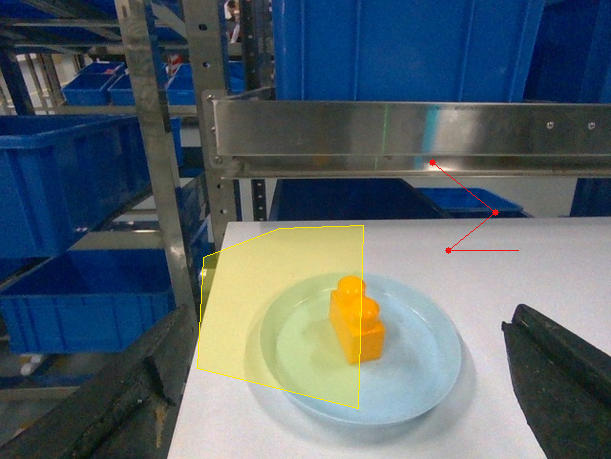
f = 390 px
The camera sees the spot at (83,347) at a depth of 0.999 meters.
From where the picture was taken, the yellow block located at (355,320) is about 0.328 meters away.
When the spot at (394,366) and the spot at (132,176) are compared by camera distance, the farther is the spot at (132,176).
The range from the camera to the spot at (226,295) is 0.431 meters.
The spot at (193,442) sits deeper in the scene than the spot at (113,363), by 0.207 meters.
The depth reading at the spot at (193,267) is 0.766 meters.
